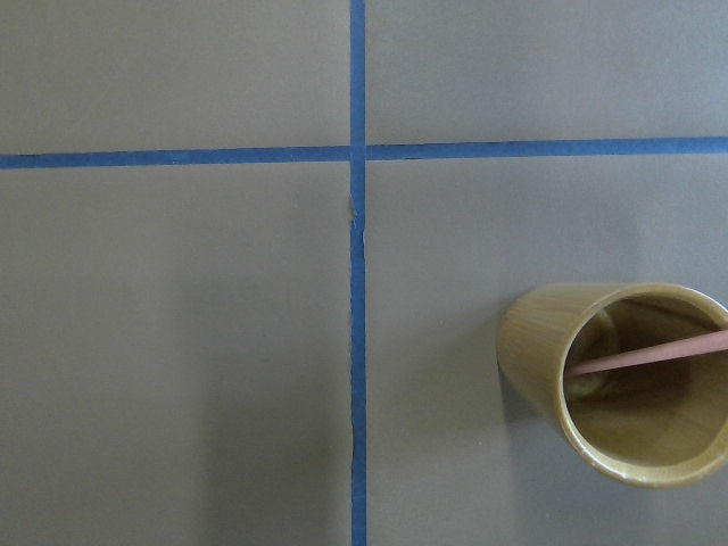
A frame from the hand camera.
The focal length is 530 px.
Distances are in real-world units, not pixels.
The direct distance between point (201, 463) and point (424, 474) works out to 0.151 metres.
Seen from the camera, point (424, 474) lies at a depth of 0.348 metres.
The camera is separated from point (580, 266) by 0.343 metres.
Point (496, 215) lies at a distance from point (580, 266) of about 0.064 metres.
